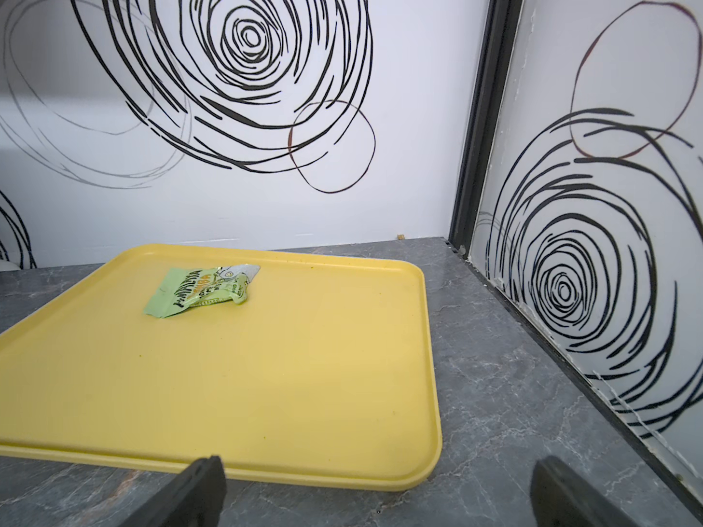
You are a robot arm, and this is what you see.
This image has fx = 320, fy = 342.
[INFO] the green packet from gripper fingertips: 13.6 in.
